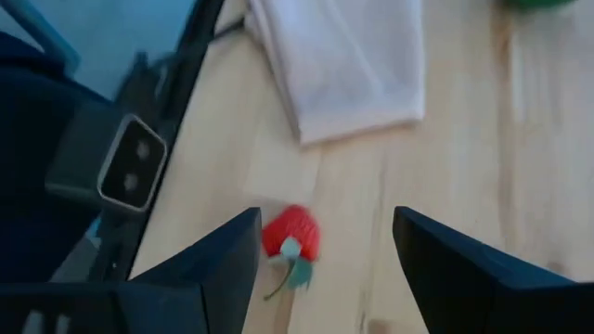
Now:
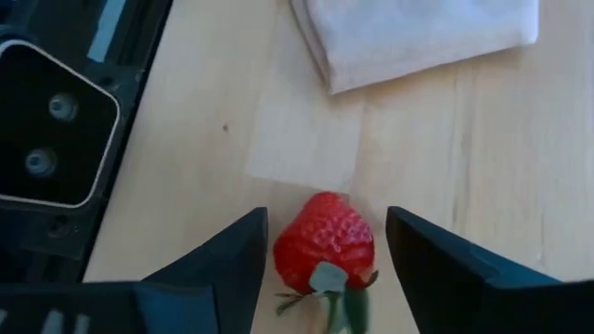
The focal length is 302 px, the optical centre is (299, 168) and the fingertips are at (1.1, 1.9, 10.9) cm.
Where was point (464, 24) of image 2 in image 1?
[380, 106]
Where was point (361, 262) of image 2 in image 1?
[310, 246]
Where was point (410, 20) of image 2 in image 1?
[350, 101]
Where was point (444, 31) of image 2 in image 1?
[370, 106]
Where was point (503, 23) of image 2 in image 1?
[403, 107]
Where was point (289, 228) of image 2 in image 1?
[269, 224]
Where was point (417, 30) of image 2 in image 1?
[354, 105]
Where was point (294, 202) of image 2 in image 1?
[273, 209]
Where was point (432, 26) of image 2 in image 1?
[362, 105]
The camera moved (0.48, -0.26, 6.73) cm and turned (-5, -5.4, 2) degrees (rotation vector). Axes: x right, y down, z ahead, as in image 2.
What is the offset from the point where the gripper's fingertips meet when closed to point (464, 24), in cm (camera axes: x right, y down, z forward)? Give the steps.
Match in image 1: (380, 106)
Lens distortion: small
With the camera's turn undone = (380, 106) rotated by (5, 5.4, -2) degrees = (411, 72)
Shift in x = 411 − 464 = -53 px
Pixels from centre = 411 − 299 = 112 px
Depth = (focal length × move right − pixels from centre × move ahead) ÷ shift = (302 × 0.48 − 112 × 6.73) ÷ (-53) = (144.96 − 753.76) ÷ (-53) = -608.8 ÷ (-53) = 11.5 cm
Right of the camera ≈ 6.4 cm
Down from the camera ≈ -5.6 cm
From the fingertips = (right, down, depth) − fingertips = (6.4, -5.6, 11.5) − (1.1, 1.9, 10.9) = (5.3, -7.5, 0.6) cm
Would the fingertips close on that exact spot? no
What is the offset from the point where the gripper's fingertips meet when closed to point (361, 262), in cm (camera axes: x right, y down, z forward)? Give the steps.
Match in image 1: (310, 246)
Lens distortion: small
With the camera's turn undone = (310, 246) rotated by (5, 5.4, -2) degrees = (340, 218)
Shift in y = 218 − 262 = -44 px
Pixels from centre = 218 − 168 = 50 px
Depth = (focal length × move down − pixels from centre × move ahead) ÷ shift = (302 × (-0.26) − 50 × 6.73) ÷ (-44) = (-78.52 − 336.5) ÷ (-44) = -415.02 ÷ (-44) = 9.4 cm
Right of the camera = (x − centre x) × depth ÷ focal length = (361 − 299) × 9.4 ÷ 302 = 1.9 cm
Down from the camera = (y − centre y) × depth ÷ focal length = (262 − 168) × 9.4 ÷ 302 = 2.9 cm
From the fingertips = (right, down, depth) − fingertips = (1.9, 2.9, 9.4) − (1.1, 1.9, 10.9) = (0.8, 1.0, -1.5) cm
Would the fingertips close on that exact spot? yes
